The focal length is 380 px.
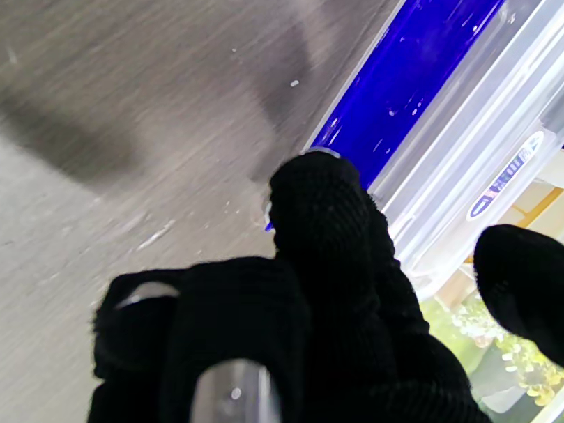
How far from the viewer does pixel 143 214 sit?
0.506 ft

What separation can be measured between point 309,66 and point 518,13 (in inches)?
3.14

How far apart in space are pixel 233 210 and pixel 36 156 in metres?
0.091

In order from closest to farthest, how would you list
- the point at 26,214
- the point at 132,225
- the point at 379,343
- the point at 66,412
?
the point at 379,343, the point at 26,214, the point at 132,225, the point at 66,412

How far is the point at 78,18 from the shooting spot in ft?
0.316

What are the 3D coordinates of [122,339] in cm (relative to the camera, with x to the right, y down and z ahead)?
(-2.5, 2.0, 6.2)

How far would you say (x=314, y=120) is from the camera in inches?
7.13

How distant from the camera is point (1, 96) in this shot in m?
0.098

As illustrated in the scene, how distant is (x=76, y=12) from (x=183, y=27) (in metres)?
0.028

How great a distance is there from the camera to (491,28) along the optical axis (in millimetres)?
131

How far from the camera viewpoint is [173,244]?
179 millimetres

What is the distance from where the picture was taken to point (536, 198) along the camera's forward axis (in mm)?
475

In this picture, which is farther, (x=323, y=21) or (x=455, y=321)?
(x=455, y=321)

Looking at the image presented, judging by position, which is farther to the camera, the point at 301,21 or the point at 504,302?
the point at 301,21

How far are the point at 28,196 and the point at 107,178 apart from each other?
0.022m

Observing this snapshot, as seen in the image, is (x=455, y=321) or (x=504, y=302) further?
(x=455, y=321)

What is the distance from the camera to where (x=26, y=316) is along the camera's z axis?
15.1cm

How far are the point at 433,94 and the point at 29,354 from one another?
0.636ft

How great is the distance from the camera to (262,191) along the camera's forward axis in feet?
0.638

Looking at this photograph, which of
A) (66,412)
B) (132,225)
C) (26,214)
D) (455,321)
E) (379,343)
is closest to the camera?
(379,343)

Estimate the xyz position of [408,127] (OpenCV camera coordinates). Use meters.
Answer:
(0.051, -0.034, 0.149)

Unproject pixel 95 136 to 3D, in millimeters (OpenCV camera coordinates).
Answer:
(-57, -23, 120)

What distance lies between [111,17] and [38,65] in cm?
2.2
